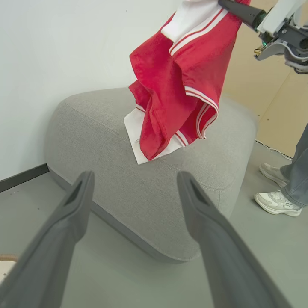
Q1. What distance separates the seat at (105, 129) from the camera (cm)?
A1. 51.2

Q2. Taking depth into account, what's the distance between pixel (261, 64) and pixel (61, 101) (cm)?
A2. 172.3

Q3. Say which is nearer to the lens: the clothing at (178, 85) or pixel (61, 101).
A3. clothing at (178, 85)

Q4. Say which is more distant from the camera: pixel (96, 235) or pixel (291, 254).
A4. pixel (291, 254)

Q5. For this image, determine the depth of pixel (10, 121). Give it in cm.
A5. 54.2

